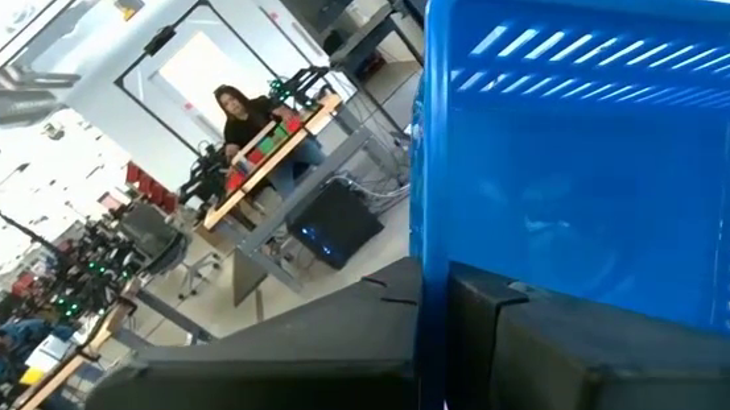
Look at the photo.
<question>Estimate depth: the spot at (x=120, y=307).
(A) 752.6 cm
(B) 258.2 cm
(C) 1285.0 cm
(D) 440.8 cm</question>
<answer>B</answer>
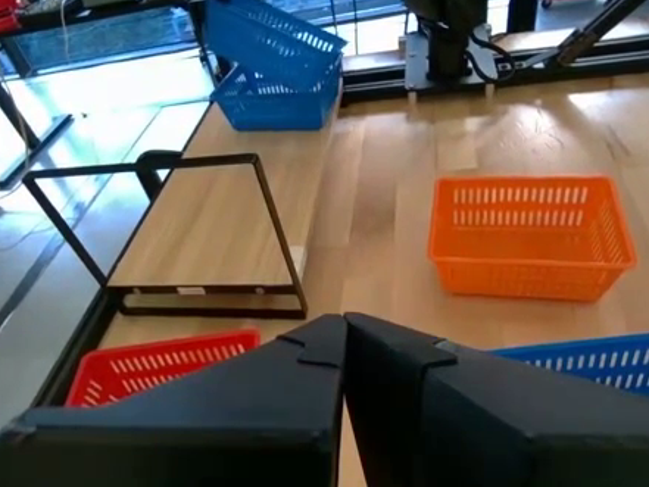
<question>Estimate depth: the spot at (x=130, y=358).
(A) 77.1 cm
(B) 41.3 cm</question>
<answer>B</answer>
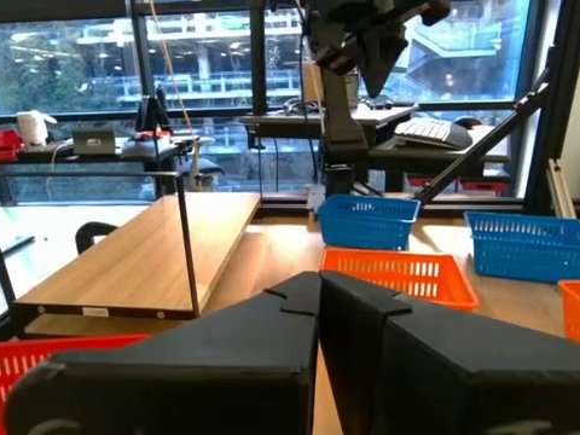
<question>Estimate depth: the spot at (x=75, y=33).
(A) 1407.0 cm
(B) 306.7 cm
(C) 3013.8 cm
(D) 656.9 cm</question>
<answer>B</answer>
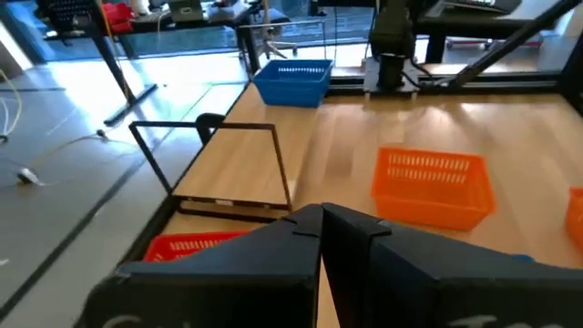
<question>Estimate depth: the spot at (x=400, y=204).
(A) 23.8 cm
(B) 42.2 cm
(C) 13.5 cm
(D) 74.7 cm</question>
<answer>B</answer>
